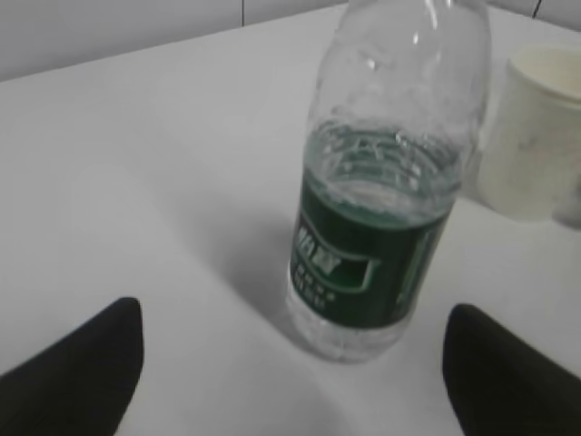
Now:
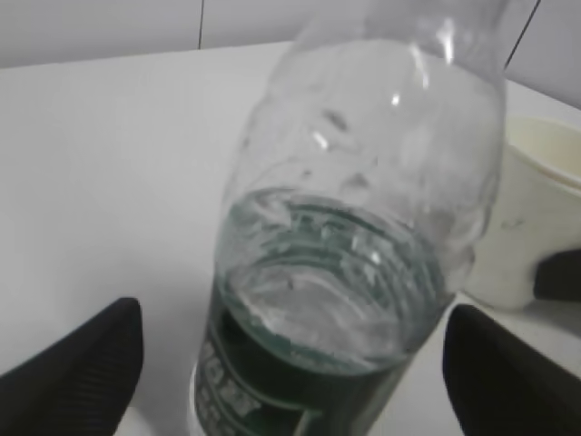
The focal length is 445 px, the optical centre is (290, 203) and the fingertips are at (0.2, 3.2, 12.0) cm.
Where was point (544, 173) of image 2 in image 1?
[546, 93]
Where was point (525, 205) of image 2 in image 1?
[534, 125]
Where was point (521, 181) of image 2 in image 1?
[528, 103]
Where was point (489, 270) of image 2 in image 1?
[512, 187]
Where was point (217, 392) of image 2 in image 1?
[310, 262]
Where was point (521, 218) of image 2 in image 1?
[532, 137]
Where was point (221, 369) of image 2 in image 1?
[312, 242]
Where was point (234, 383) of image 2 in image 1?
[322, 249]
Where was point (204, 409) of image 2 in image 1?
[301, 281]
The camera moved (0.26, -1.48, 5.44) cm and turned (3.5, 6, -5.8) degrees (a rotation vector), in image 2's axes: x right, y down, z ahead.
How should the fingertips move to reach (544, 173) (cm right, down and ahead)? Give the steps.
In image 1: (546, 93)
Lens distortion: small
Without the rotation = (546, 93) rotated by (-3.5, -6, 5.8) degrees = (493, 149)
Disparity in x = 493 - 544 = -51 px
Pixels from centre = 493 - 290 = 203 px
Depth = (focal length * move right - pixels from centre * move ahead) / disparity = (445 * 0.26 - 203 * 5.44) / (-51) = (115.7 - 1104.32) / (-51) = -988.62 / (-51) = 19.4 cm
Right of the camera = (x - centre x) * depth / focal length = (544 - 290) * 19.4 / 445 = 11.1 cm
Down from the camera = (y - centre y) * depth / focal length = (173 - 203) * 19.4 / 445 = -1.3 cm
From the fingertips = (right, down, depth) - fingertips = (11.1, -1.3, 19.4) - (0.2, 3.2, 12.0) = (10.9, -4.5, 7.4) cm
Between the fingers? no
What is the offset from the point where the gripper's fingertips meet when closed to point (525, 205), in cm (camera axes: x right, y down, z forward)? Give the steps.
In image 1: (534, 125)
Lens distortion: small
Without the rotation = (534, 125) rotated by (-3.5, -6, 5.8) degrees = (480, 177)
Disparity in x = 480 - 525 = -45 px
Pixels from centre = 480 - 290 = 190 px
Depth = (focal length * move right - pixels from centre * move ahead) / disparity = (445 * 0.26 - 190 * 5.44) / (-45) = (115.7 - 1033.6) / (-45) = -917.9 / (-45) = 20.4 cm
Right of the camera = (x - centre x) * depth / focal length = (525 - 290) * 20.4 / 445 = 10.8 cm
Down from the camera = (y - centre y) * depth / focal length = (205 - 203) * 20.4 / 445 = 0.1 cm
From the fingertips = (right, down, depth) - fingertips = (10.8, 0.1, 20.4) - (0.2, 3.2, 12.0) = (10.6, -3.1, 8.4) cm
Between the fingers? no
